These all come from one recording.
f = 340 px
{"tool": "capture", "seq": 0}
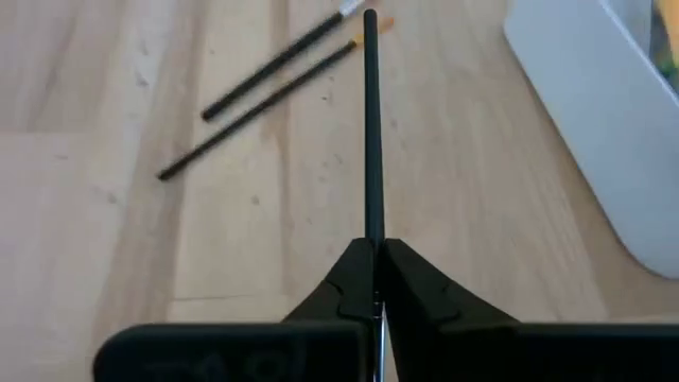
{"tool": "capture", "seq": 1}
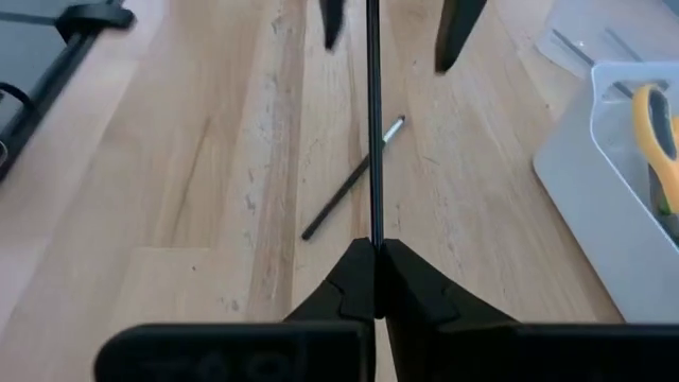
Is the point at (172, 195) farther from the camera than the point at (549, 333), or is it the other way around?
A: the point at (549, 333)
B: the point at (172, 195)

B

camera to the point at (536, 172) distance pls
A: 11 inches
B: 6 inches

A

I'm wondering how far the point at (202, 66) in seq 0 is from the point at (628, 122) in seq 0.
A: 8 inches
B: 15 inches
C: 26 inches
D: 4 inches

A

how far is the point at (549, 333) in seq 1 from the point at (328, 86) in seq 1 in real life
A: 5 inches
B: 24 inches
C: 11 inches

C

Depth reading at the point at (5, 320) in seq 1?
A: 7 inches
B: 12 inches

A

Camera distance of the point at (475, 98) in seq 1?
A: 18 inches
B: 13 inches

B

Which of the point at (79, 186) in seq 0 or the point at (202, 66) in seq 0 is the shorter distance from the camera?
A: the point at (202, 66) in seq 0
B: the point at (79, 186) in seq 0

B

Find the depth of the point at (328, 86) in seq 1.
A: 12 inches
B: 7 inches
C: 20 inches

A

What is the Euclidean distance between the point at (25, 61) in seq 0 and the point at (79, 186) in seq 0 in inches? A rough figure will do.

3 inches

